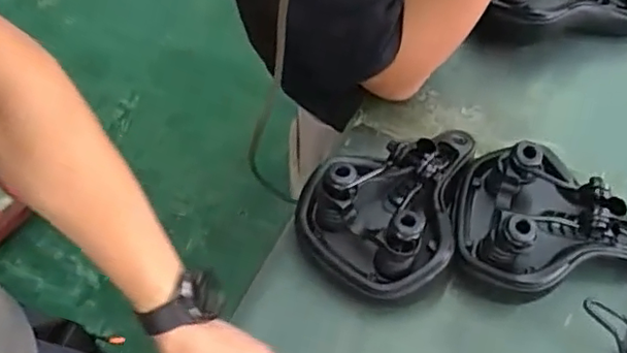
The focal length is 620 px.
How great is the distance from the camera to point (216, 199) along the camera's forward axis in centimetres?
199.8

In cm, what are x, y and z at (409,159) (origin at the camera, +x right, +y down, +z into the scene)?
(11.0, -1.9, 70.3)

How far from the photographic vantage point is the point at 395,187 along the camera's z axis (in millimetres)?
740

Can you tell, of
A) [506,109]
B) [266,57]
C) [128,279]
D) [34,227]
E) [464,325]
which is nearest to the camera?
[128,279]

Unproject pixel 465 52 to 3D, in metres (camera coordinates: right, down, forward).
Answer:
(0.221, -0.180, 0.900)

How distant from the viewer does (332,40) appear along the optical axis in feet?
2.623

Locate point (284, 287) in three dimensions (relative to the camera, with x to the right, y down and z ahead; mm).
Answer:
(-35, 134, 741)

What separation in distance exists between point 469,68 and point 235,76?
1169 mm

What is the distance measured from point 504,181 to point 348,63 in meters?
0.265

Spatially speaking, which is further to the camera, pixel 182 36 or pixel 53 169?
pixel 182 36

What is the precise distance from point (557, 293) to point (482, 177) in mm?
167

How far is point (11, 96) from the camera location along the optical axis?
41.9 cm

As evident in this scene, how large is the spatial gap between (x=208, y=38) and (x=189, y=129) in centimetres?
29.5

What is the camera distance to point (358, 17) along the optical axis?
2.404ft

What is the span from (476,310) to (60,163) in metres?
0.514

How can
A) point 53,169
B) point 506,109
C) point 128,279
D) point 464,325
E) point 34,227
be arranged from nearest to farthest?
1. point 53,169
2. point 128,279
3. point 464,325
4. point 506,109
5. point 34,227

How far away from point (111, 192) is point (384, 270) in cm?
31.8

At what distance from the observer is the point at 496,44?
0.913 meters

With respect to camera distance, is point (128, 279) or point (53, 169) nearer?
point (53, 169)

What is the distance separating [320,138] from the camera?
1.259m

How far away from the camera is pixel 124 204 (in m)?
0.474

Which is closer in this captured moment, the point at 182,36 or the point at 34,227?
the point at 34,227

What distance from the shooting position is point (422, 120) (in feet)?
2.784
